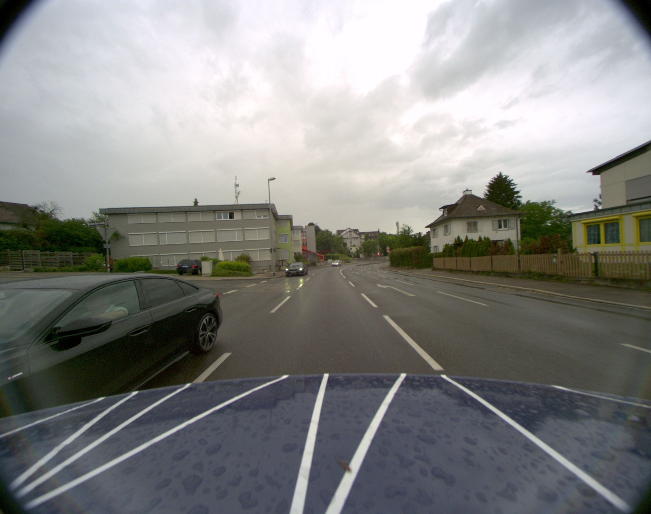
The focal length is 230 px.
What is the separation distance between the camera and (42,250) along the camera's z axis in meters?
26.4

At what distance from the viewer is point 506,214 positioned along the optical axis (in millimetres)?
27954

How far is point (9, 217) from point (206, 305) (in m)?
48.5

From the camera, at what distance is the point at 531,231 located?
1512 inches

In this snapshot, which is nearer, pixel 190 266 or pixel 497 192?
pixel 190 266

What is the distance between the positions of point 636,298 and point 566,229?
141 ft

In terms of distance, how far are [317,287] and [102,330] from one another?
11.6m

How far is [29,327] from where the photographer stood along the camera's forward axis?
2669mm

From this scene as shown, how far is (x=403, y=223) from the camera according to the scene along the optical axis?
153ft

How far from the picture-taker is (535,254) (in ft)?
39.9

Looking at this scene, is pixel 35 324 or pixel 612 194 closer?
pixel 35 324

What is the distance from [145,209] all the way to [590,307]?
43.0 m

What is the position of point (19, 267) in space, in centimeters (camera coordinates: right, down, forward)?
(-3098, 76, 2305)

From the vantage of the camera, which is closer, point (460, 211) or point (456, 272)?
point (456, 272)

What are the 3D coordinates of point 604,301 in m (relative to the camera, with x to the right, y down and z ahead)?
(8.60, 1.28, 7.06)

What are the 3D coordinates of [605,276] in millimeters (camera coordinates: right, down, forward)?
(10334, 634, 8471)

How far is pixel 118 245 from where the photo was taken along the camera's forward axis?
32.5 m

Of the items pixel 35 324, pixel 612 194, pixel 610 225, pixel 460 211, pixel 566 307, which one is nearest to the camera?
pixel 35 324

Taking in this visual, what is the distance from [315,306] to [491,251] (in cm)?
1374

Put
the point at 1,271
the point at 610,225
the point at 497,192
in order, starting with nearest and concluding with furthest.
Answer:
the point at 610,225 → the point at 1,271 → the point at 497,192

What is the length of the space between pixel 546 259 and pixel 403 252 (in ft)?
61.4

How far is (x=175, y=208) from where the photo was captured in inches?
1298

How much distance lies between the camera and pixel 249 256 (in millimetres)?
33734
